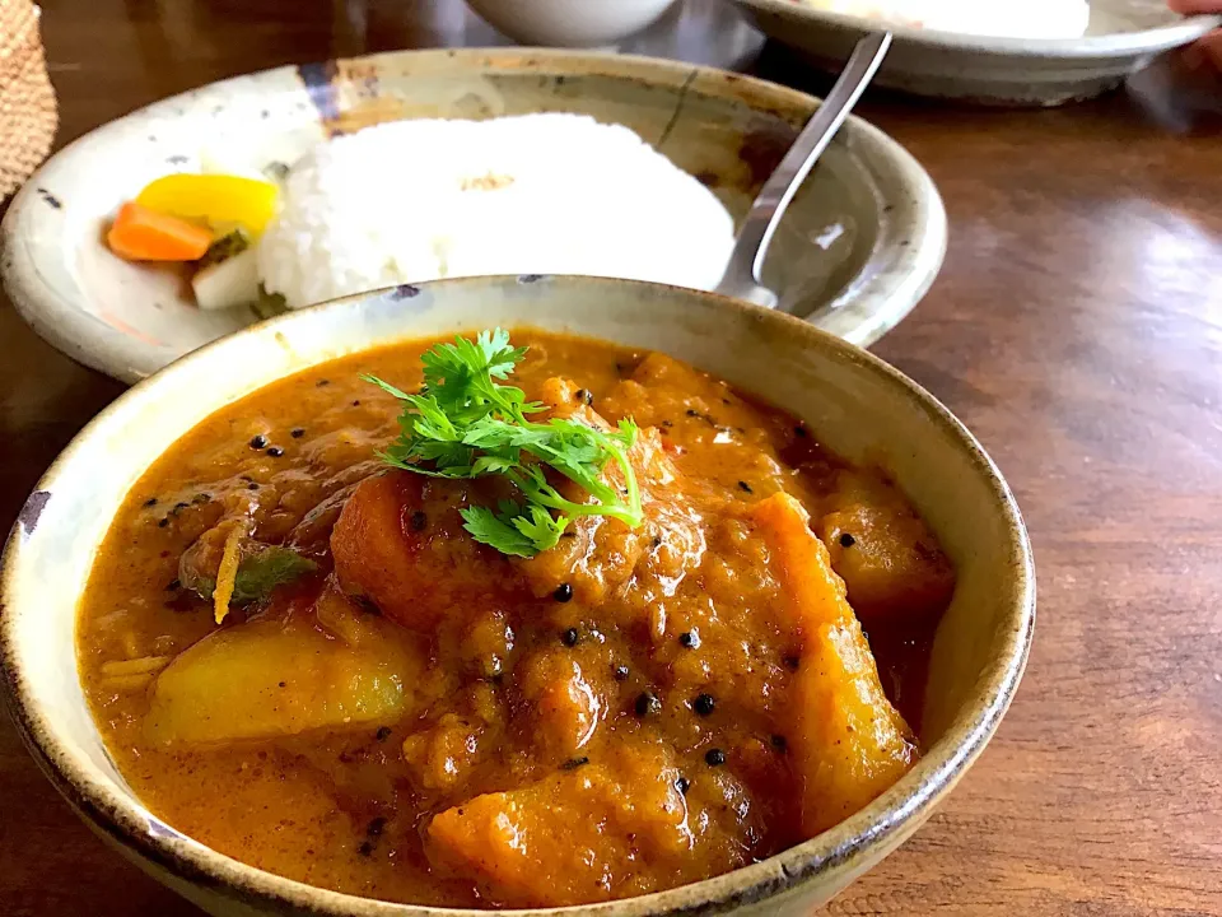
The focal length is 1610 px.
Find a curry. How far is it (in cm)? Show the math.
Location: (511, 629)
Edge pixels: (78, 636), (937, 617)
Apparent size = √((937 - 78)² + (636 - 617)²) = 859 px
True size ≈ 12.4 cm
Distance = focal length × true size / apparent size = 1610 × 12.4 / 859 = 23.2 cm
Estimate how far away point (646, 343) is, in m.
0.282
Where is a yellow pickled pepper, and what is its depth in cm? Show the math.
Location: (214, 200)
Edge pixels: (140, 192), (275, 206)
Apparent size = √((275 - 140)² + (206 - 192)²) = 136 px
True size ≈ 3.3 cm
Distance = focal length × true size / apparent size = 1610 × 3.3 / 136 = 39.1 cm
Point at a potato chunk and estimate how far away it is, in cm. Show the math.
Location: (833, 682)
Edge pixels: (789, 496), (858, 809)
Apparent size = √((858 - 789)² + (809 - 496)²) = 321 px
True size ≈ 4.5 cm
Distance = focal length × true size / apparent size = 1610 × 4.5 / 321 = 22.6 cm
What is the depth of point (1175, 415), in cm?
34.7
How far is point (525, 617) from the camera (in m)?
0.235
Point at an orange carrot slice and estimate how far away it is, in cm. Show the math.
Location: (155, 236)
Edge pixels: (111, 229), (210, 243)
Apparent size = √((210 - 111)² + (243 - 229)²) = 100 px
True size ≈ 2.3 cm
Distance = focal length × true size / apparent size = 1610 × 2.3 / 100 = 37.0 cm
